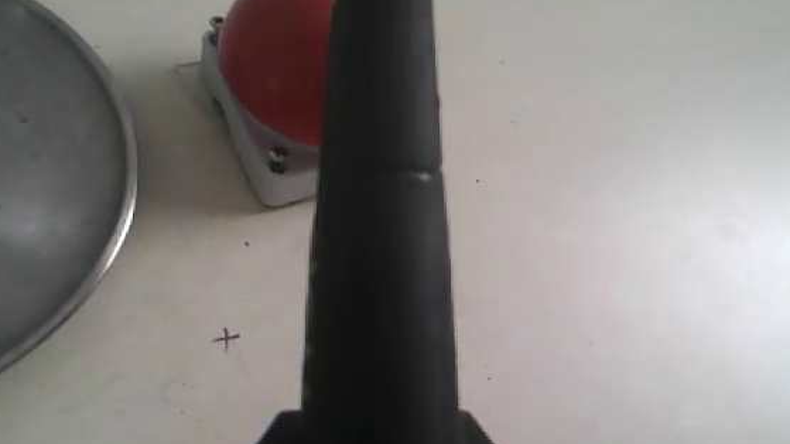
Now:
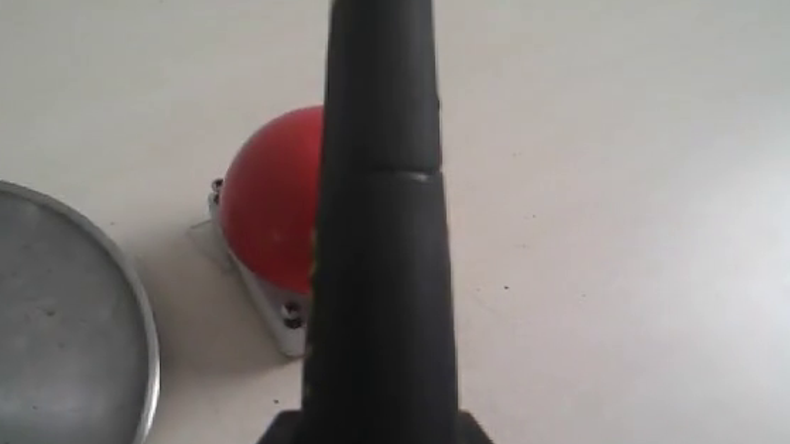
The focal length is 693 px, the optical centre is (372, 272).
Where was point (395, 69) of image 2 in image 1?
moved
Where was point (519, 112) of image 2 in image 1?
[514, 25]
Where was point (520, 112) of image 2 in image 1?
[515, 25]
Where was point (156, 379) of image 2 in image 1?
[132, 198]
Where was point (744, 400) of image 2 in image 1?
[677, 318]
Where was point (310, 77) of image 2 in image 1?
out of view
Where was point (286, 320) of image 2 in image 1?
[271, 163]
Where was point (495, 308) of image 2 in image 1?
[467, 200]
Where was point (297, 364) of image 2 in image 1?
[271, 215]
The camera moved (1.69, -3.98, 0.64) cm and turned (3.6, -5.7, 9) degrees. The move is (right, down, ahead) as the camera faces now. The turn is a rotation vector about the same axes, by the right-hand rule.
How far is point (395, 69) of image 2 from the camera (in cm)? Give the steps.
Same point in image 1: it moved, so can't triangulate
Estimated depth ≈ 10.1 cm
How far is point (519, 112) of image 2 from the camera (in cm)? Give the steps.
Same point in image 1: (514, 25)
Lens distortion: small
Without the rotation = (514, 25) rotated by (-3.6, 5.7, -9) degrees = (546, 44)
Shift in y = 44 - 112 = -68 px
Pixels from centre = 44 - 272 = -228 px
Depth = (focal length × move down - pixels from centre × move ahead) / shift = (693 × (-3.98) - (-228) × 0.64) / (-68) = (-2758.14 - (-145.92)) / (-68) = -2612.22 / (-68) = 38.4 cm
